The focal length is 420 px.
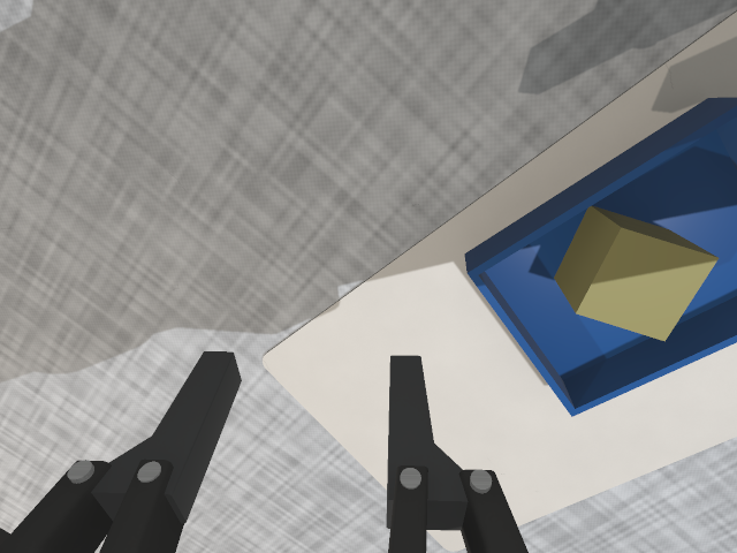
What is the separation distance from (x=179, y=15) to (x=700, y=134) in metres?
0.236

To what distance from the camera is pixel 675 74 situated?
179 mm

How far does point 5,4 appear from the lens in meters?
0.220

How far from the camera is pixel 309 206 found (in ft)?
0.764

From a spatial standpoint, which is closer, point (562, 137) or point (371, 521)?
point (562, 137)

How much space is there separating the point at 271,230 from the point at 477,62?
136 millimetres

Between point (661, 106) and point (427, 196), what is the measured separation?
0.368ft

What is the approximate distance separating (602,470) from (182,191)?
12.06 inches

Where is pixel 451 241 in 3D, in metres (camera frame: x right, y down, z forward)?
(0.045, -0.019, 0.224)

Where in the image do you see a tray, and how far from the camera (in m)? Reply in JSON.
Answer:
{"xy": [690, 201], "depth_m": 0.194}

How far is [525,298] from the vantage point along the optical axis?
226mm

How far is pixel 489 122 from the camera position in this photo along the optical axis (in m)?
0.201

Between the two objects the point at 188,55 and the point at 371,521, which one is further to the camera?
the point at 371,521

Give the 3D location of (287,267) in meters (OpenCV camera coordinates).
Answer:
(-0.047, -0.005, 0.249)

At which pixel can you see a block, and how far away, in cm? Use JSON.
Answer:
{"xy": [631, 273], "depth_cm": 17.1}

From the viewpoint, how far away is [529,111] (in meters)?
0.196

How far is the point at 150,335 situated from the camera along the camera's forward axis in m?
0.285

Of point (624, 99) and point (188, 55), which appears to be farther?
point (188, 55)

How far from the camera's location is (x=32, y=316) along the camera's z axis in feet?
0.967
